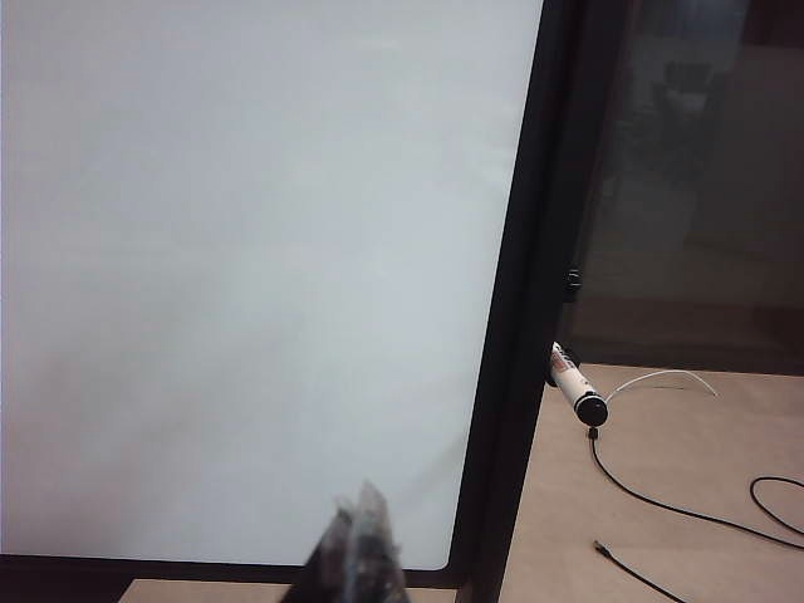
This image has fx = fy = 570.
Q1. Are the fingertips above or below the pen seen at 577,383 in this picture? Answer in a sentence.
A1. In the picture, the fingertips are below the pen seen at 577,383.

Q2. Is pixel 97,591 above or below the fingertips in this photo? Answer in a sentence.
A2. Pixel 97,591 appears below the fingertips in the photo.

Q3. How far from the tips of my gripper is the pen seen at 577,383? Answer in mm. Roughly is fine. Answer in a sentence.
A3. The Euclidean distance from the gripper fingertips to the pen seen at 577,383 is 227 mm.

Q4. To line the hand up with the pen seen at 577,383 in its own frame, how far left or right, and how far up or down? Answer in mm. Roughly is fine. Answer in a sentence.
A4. To center the pen seen at 577,383 on the tool axis, the gripper moves 94 mm to the right and 113 mm down.

